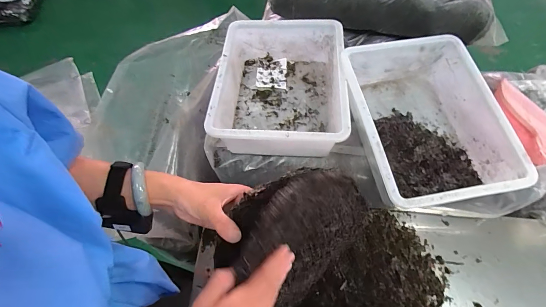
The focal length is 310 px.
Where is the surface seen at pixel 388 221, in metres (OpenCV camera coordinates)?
(0.294, 0.173, 0.783)

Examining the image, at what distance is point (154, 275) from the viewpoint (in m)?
0.457

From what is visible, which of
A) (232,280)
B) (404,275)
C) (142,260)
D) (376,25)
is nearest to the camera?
(232,280)

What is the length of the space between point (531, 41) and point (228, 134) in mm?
2559

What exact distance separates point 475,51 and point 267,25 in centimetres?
207.3

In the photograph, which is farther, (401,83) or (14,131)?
(401,83)

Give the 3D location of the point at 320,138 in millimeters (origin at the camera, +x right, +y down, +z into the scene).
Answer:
(90, -29, 580)

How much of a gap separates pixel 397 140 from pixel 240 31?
1.554 ft

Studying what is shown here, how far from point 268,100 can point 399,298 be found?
1.807 ft

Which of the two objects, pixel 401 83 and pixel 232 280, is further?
pixel 401 83

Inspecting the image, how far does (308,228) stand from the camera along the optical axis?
1.238 ft

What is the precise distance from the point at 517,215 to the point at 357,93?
0.588 metres

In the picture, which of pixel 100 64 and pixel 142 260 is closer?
pixel 142 260

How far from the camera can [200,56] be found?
103.8cm

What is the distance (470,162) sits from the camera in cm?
68.0

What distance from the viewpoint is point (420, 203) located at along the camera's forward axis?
531 millimetres

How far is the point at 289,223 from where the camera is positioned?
332mm

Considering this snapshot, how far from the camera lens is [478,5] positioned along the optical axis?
1095 millimetres

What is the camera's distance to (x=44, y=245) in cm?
24.6

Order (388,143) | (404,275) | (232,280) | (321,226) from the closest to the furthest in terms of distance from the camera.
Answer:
(232,280) → (321,226) → (388,143) → (404,275)

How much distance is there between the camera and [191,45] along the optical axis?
3.303 feet

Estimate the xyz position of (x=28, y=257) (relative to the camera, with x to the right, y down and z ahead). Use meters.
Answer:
(-0.184, 0.078, 0.231)

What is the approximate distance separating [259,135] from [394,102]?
0.369 meters
